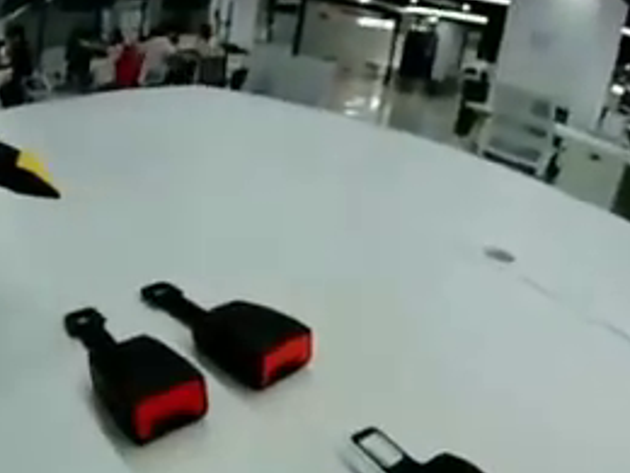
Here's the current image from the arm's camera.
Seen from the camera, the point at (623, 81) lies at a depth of 489.3 cm.
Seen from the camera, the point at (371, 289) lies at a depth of 47.3 cm.
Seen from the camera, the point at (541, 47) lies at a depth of 492.3 cm.
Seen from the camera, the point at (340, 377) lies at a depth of 34.6 cm.
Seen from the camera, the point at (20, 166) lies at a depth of 32.3 cm.
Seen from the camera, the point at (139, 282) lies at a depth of 43.2 cm.
